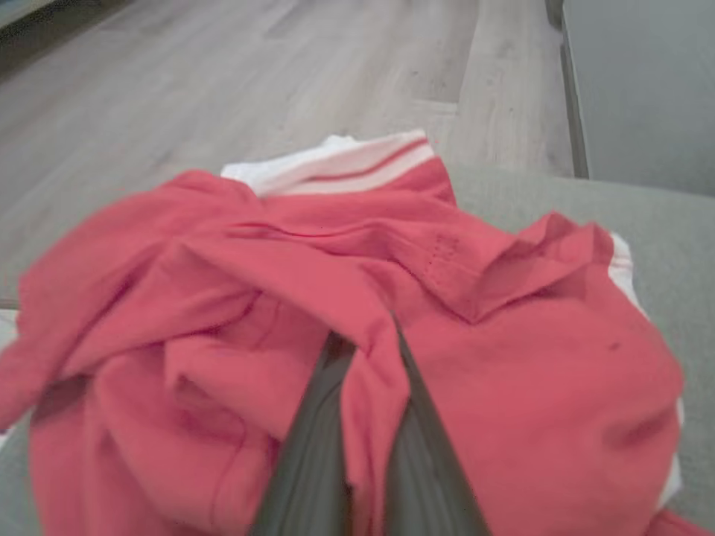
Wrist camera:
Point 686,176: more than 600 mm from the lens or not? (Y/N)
N
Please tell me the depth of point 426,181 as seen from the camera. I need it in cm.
roughly 15.8 cm
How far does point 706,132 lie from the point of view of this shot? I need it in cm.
roughly 35.9 cm
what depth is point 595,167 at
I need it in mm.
roughly 556 mm
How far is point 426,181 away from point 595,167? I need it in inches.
roughly 21.1 in
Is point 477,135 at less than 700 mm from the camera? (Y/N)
N
